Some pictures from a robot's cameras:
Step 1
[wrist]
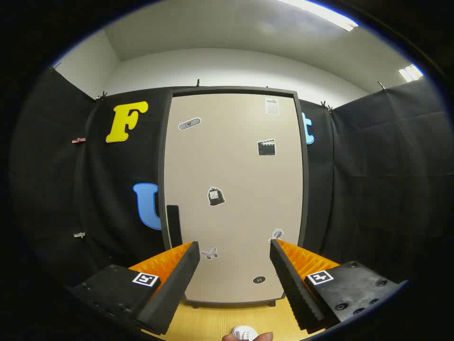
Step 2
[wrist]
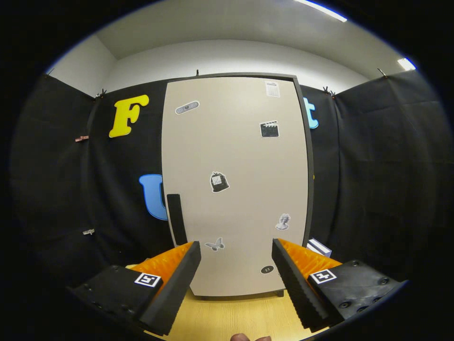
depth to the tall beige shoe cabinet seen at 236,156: 341 mm
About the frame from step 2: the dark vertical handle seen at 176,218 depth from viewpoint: 328 mm
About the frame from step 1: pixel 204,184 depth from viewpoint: 388 mm
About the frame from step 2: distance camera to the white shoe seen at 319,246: 502 mm
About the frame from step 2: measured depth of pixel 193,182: 338 mm
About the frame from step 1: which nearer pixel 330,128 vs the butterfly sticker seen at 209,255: the butterfly sticker seen at 209,255
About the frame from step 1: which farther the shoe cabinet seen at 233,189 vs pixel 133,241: pixel 133,241
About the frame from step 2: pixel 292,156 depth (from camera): 341 mm
